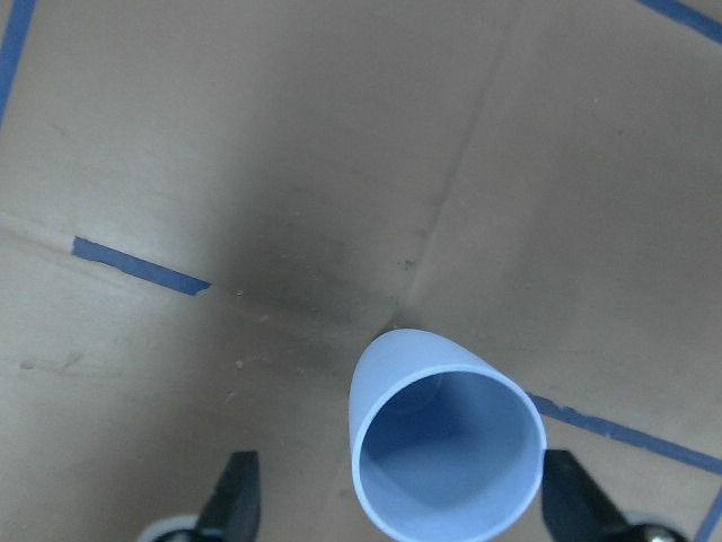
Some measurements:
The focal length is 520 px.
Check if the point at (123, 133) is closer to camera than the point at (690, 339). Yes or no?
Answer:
yes
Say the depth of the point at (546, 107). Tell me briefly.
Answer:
Depth: 29.2cm.
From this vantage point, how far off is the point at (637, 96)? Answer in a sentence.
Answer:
The camera is 29.5cm from the point at (637, 96).
